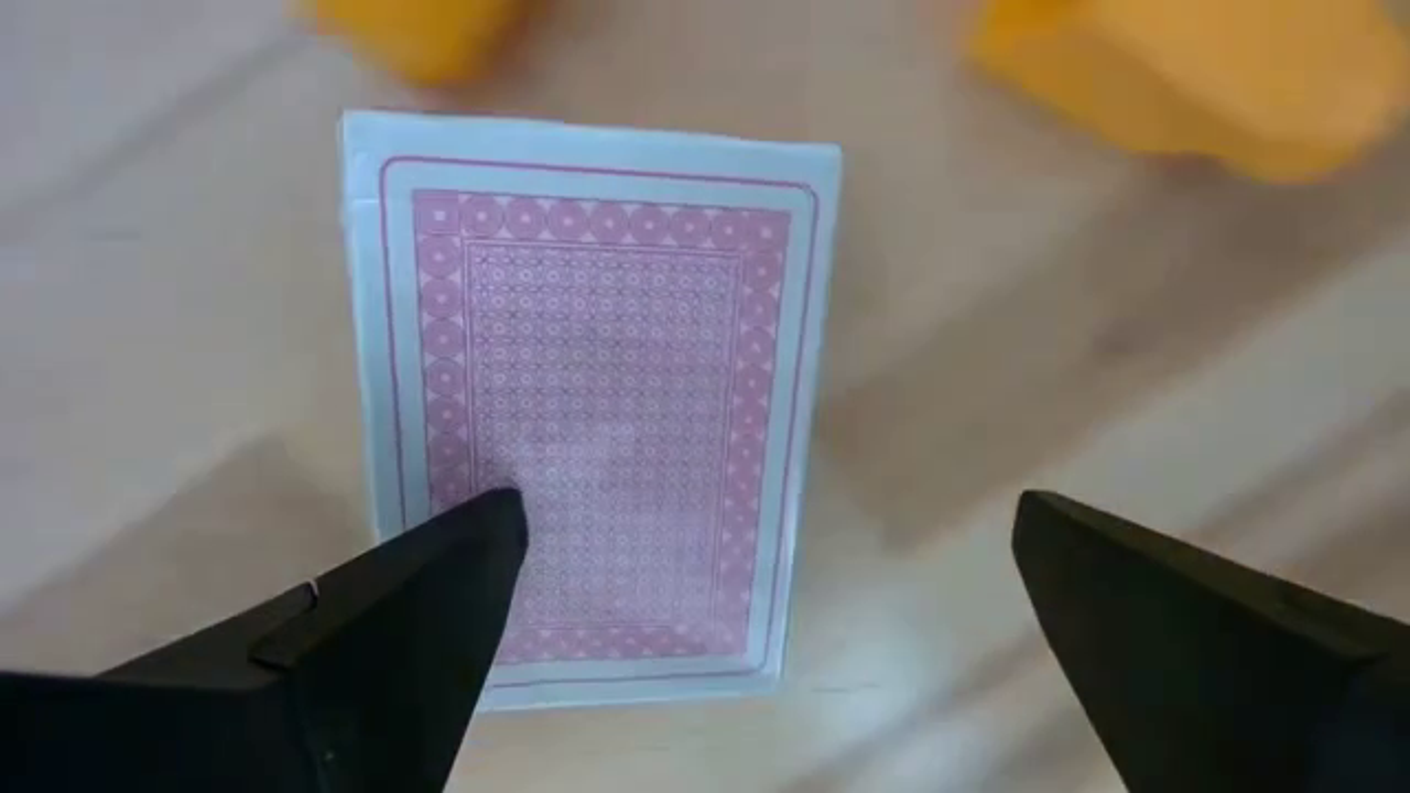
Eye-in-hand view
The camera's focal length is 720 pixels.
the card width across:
71 millimeters
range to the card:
106 millimeters
